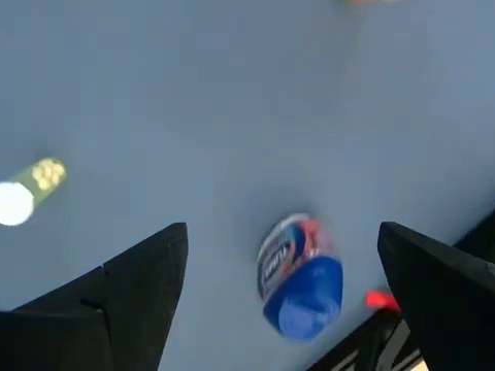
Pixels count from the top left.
Input: Would moving the blue bottle at (299,267) leftward in the camera view bring it horizontally closer to the white cap at (6,199)? Return JSON.
Output: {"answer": "yes"}
Input: Which side of the white cap at (6,199), right or left from the camera's view, is nearer to the blue bottle at (299,267) for a hand to reach in? Return JSON.
Output: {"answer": "right"}
